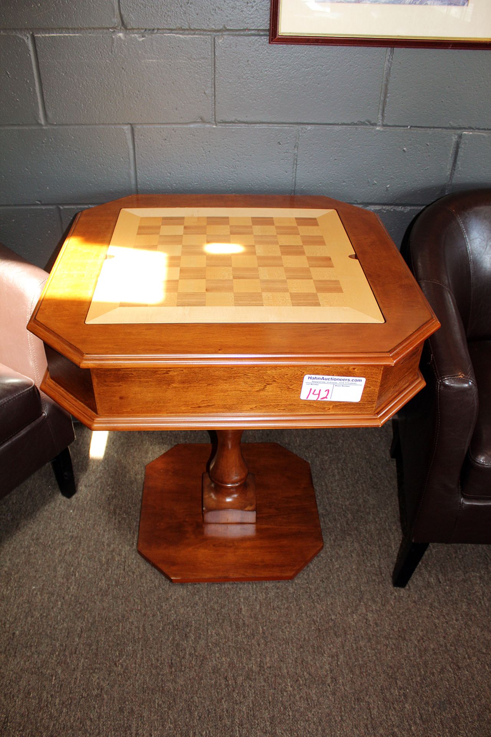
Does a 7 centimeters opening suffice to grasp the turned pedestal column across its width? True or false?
False
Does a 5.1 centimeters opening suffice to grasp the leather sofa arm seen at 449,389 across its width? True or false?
False
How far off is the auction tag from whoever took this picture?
133 centimeters
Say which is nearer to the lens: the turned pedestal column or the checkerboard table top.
The checkerboard table top
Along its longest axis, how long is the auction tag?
10 centimeters
